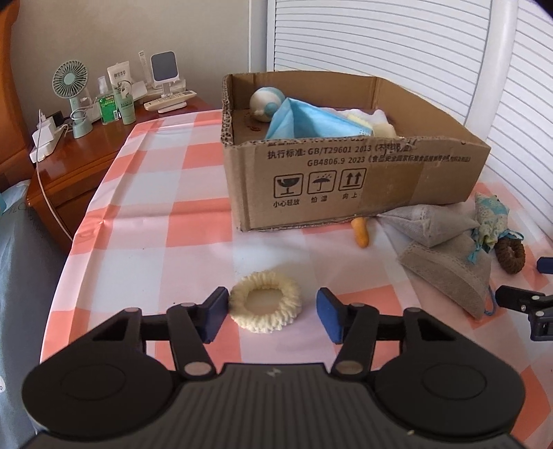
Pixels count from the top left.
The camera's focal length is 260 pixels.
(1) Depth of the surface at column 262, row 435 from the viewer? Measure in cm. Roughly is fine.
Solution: It's 4 cm away.
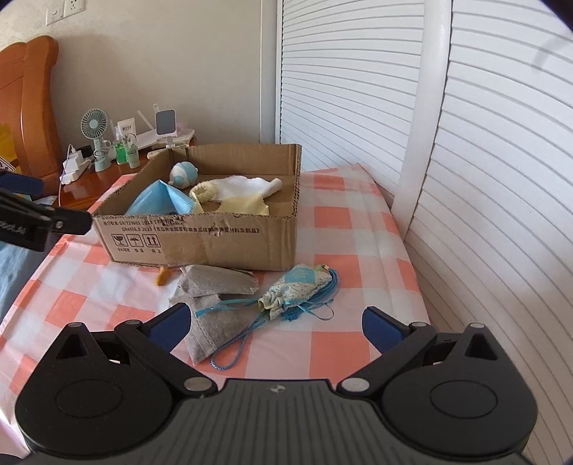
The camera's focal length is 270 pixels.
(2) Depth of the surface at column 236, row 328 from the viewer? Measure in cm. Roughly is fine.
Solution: It's 23 cm away.
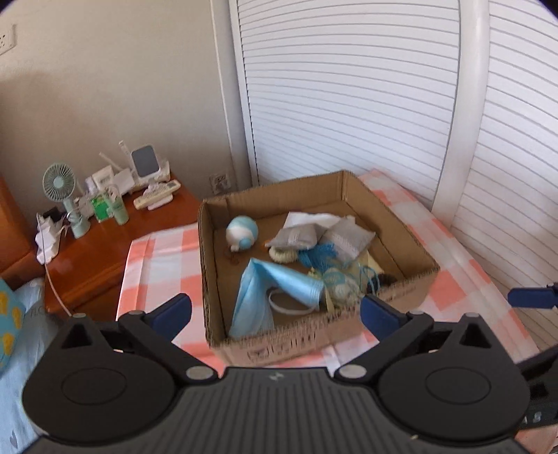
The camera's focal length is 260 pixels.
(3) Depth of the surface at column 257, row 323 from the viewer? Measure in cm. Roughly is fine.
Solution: It's 26 cm away.
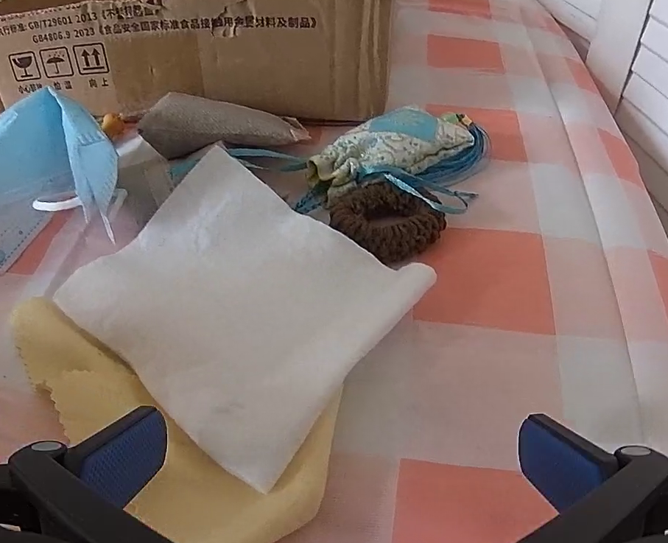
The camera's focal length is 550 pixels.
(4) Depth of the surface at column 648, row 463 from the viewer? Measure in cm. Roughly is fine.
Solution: It's 9 cm away.
